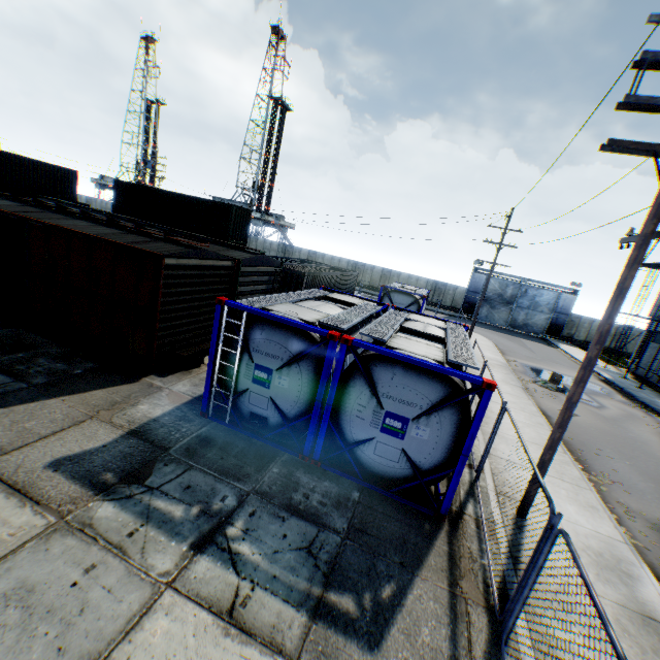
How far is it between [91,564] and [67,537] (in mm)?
620

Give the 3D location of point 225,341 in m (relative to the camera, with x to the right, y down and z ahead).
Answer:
(-2.49, 0.28, 7.86)

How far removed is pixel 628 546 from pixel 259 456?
27.0ft

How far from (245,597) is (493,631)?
3.56 m

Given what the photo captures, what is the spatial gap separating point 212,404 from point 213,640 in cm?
476

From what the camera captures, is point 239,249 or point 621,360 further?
point 621,360

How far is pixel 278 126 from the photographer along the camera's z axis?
5766cm

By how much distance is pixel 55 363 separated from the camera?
9.02m

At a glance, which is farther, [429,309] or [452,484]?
[429,309]

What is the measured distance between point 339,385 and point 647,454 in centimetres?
1371

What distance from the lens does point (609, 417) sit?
1608cm

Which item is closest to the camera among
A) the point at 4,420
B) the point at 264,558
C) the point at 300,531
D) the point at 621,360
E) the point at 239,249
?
the point at 264,558

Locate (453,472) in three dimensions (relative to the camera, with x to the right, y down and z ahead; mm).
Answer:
(2420, 2805, 6480)

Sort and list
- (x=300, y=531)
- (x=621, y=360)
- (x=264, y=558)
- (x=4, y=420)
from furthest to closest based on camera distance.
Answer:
(x=621, y=360) → (x=4, y=420) → (x=300, y=531) → (x=264, y=558)

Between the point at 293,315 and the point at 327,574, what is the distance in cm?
494

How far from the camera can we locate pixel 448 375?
640 cm

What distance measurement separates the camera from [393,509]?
6590mm

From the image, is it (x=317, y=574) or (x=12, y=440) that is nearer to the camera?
(x=317, y=574)

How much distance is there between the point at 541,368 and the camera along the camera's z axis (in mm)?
23125

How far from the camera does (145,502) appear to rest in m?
5.48

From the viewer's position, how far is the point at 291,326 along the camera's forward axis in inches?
286

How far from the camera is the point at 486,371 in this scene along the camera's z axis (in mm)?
18234

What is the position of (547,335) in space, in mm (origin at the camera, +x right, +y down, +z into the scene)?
(25901, 677, 39375)
